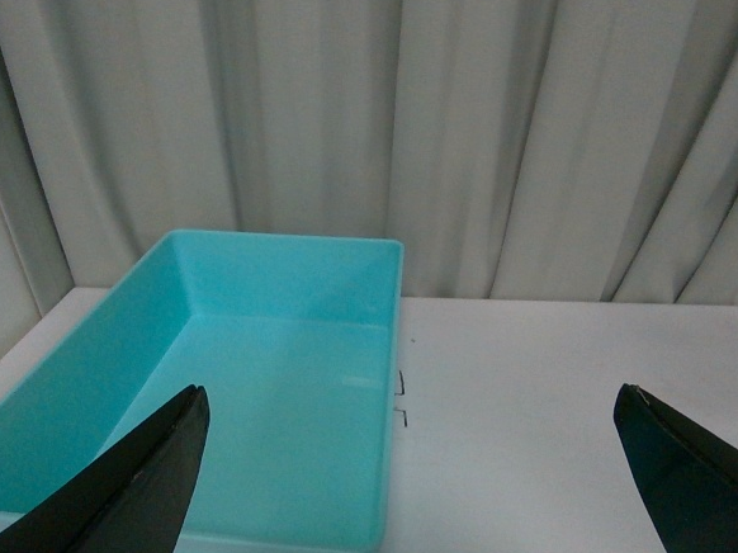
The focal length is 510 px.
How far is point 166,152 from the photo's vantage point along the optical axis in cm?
49.9

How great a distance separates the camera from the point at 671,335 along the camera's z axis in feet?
1.822

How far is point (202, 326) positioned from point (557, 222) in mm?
394

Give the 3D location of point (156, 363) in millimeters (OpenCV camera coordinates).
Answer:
(-207, 85, 488)

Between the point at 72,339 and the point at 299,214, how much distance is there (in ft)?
0.830

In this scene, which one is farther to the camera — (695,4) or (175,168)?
(175,168)

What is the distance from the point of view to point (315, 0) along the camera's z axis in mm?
428

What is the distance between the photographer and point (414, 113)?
0.477 metres

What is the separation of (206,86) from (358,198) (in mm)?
182

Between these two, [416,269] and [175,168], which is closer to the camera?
[175,168]

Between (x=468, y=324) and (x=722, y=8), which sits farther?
(x=468, y=324)

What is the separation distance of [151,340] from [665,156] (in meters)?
0.538

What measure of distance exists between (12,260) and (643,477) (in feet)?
1.934

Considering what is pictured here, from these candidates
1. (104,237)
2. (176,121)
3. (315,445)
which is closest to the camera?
(315,445)

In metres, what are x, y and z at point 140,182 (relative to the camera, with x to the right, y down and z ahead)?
(-0.243, -0.100, 0.532)

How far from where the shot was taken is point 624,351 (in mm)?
530

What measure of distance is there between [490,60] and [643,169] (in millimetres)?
189

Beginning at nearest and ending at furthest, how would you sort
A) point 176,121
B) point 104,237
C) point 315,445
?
point 315,445
point 176,121
point 104,237

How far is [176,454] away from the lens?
84 millimetres

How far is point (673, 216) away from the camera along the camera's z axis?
20.93 inches

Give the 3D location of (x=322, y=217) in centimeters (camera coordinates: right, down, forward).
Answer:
(-5.0, -6.3, 54.5)

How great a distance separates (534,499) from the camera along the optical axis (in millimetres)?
377

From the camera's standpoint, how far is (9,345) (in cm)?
51.4
